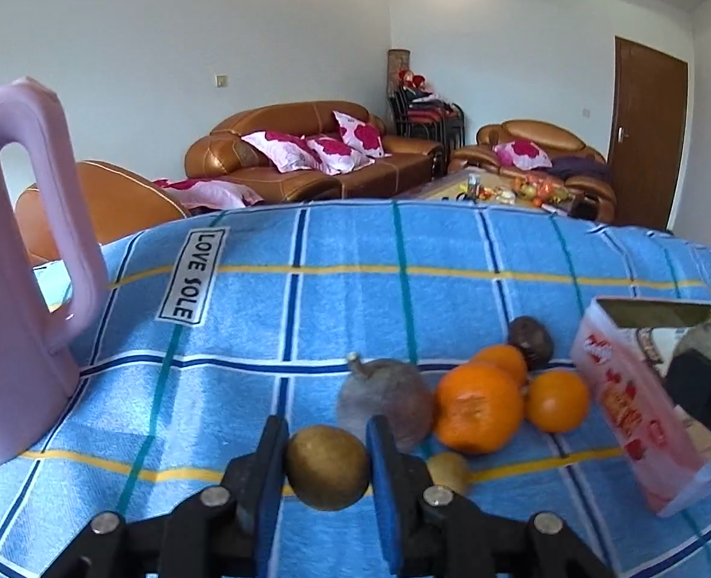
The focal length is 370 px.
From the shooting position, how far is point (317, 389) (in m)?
0.203

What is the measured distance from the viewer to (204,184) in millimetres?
1257

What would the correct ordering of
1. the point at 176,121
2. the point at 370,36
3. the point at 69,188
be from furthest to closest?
the point at 370,36 > the point at 176,121 > the point at 69,188

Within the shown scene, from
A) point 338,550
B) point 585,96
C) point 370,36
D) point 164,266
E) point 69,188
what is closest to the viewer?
point 338,550

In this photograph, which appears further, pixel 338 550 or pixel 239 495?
pixel 338 550

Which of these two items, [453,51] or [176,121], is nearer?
[176,121]

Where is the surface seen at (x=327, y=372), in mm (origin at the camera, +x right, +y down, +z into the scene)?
(-16, 49, 213)

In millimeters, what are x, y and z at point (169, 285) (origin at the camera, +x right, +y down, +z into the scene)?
(-138, -6, 250)

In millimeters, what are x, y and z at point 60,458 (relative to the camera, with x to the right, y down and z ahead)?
(-167, 91, 142)

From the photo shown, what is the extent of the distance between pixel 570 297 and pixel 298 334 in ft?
0.729

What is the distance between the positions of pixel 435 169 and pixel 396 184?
2.756ft

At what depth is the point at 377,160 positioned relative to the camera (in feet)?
8.682

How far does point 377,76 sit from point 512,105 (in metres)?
1.517

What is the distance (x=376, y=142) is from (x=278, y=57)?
1.088 m

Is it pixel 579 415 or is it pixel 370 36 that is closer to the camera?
pixel 579 415

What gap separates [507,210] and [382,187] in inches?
86.81

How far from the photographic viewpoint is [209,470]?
0.148m

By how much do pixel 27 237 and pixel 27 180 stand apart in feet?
2.400

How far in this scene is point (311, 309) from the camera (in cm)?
24.5

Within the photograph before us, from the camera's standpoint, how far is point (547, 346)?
0.729 feet

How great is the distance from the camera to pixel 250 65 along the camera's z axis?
2337 millimetres

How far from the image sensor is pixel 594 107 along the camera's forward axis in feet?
9.703

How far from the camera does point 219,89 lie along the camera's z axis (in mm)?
2196
